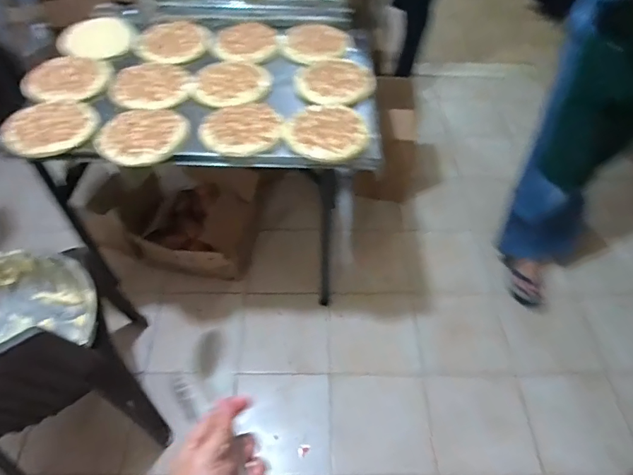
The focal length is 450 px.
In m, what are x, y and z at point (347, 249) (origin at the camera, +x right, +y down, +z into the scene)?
(0.120, 0.045, 1.724)

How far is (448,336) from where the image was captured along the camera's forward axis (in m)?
1.557

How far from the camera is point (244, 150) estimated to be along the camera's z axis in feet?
3.474

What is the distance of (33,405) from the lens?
2.996 feet

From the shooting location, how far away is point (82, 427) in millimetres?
1291

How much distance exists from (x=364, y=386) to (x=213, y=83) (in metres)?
1.030

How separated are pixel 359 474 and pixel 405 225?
1.007m

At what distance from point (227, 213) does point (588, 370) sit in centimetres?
135.6

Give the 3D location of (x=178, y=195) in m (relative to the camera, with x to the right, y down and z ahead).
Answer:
(-0.511, -0.155, 1.665)

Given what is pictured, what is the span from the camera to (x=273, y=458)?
51.43 inches

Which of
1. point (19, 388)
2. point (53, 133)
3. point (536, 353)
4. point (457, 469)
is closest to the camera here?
point (19, 388)

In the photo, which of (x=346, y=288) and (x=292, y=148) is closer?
(x=292, y=148)

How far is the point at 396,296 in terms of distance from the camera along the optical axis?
5.342 ft

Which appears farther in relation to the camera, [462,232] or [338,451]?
[462,232]

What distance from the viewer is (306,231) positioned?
1.703m

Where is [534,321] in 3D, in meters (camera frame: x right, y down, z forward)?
(0.764, 0.293, 1.578)

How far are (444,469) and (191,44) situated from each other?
1462mm

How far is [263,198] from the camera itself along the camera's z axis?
172.2 cm

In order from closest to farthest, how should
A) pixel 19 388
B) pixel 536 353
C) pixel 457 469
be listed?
pixel 19 388, pixel 457 469, pixel 536 353

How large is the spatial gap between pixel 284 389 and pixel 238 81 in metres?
0.964

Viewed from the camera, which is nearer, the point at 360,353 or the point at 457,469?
the point at 457,469

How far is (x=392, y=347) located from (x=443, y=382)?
7.52 inches

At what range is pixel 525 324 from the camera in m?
1.575
